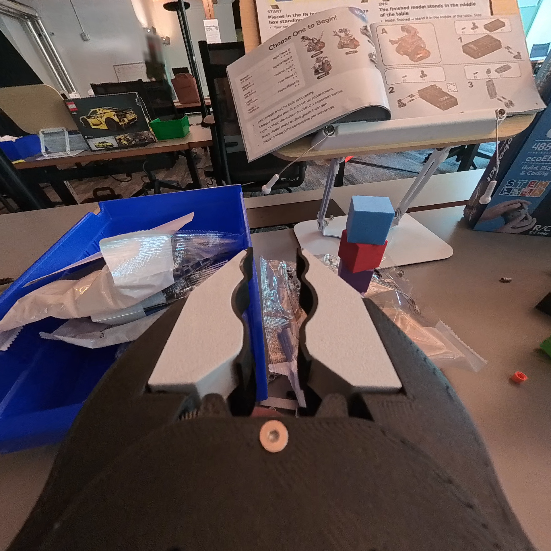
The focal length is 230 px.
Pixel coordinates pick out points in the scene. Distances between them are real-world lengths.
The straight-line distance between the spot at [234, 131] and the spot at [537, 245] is 1260 mm.
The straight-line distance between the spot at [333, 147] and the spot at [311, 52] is 95 mm.
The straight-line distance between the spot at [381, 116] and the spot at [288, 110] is 99 mm.
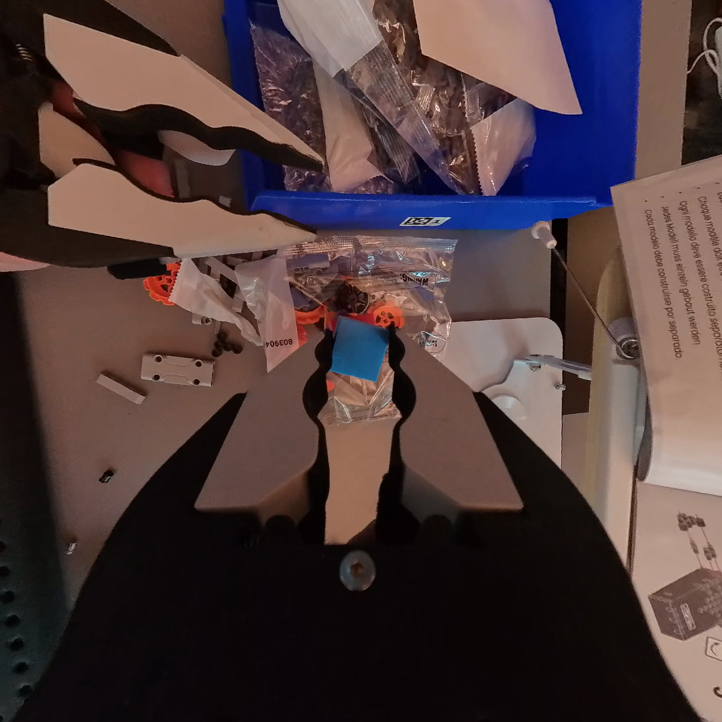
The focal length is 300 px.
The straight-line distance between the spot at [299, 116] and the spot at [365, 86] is 83 mm.
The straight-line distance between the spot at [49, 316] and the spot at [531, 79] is 420 mm.
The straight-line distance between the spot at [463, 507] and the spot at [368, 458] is 266 mm.
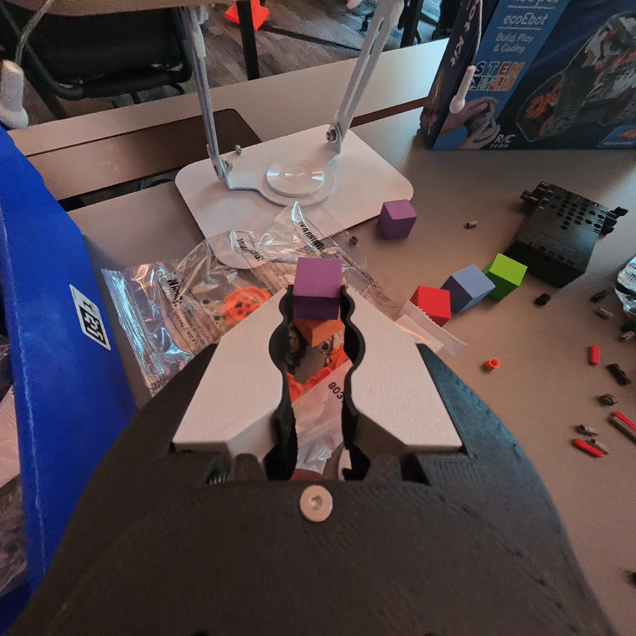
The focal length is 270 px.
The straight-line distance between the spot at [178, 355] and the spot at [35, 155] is 335 mm.
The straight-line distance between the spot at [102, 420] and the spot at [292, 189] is 246 mm.
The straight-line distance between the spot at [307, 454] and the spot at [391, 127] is 410 mm.
